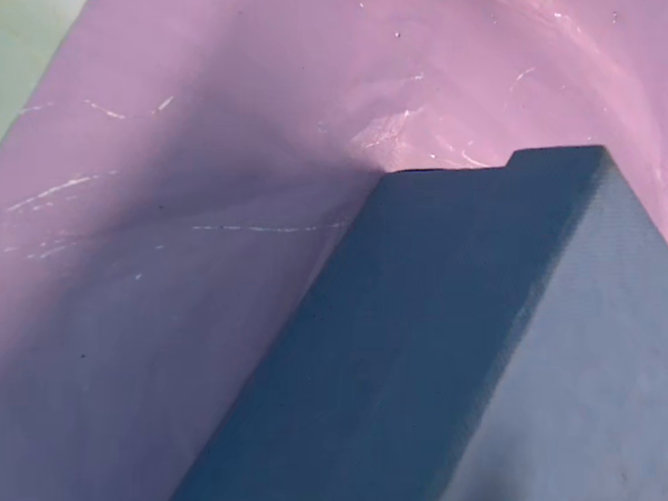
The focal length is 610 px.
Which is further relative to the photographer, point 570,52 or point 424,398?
point 570,52

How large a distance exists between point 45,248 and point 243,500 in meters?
0.06

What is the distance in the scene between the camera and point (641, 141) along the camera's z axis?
229 mm

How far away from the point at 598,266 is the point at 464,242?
0.03 metres

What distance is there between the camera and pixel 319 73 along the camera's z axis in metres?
0.16

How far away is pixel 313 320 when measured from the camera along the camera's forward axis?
0.502ft

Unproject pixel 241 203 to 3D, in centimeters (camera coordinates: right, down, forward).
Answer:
(-2.1, -1.1, 15.4)

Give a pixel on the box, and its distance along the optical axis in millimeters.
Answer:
(506, 420), 101 millimeters

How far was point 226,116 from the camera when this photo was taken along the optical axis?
150 mm

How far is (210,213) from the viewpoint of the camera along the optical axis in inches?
5.92

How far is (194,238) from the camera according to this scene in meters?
0.15

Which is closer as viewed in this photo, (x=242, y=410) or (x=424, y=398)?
(x=424, y=398)

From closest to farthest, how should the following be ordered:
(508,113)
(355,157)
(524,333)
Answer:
(524,333) < (355,157) < (508,113)

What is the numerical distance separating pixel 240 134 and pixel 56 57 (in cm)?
4.0

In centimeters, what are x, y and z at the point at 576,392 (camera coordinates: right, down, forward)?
(4.5, 2.4, 10.9)

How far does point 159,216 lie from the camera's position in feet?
0.48

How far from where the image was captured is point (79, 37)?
13.5 cm
